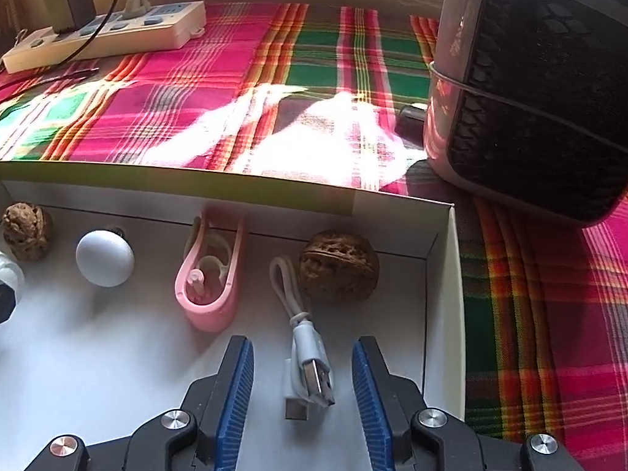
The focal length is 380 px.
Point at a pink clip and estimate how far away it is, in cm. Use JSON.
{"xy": [208, 282], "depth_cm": 13.7}
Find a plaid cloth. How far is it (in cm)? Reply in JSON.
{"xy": [596, 335], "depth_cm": 13.5}
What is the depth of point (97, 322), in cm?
14.2
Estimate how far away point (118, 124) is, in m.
0.225
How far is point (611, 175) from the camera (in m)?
0.125
